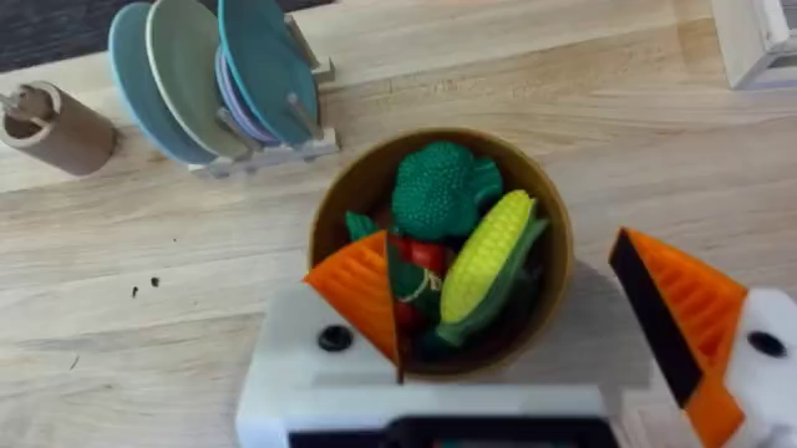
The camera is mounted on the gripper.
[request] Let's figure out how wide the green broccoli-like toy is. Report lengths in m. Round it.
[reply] 0.05
